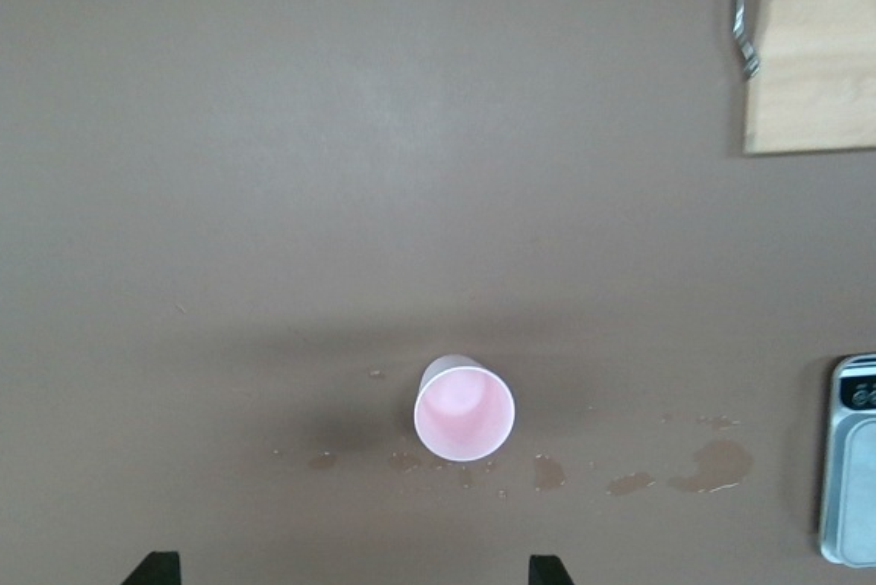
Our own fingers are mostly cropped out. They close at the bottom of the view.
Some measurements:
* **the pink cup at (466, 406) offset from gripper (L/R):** 7.4 centimeters right
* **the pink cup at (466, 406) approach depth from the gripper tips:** 36.2 centimeters
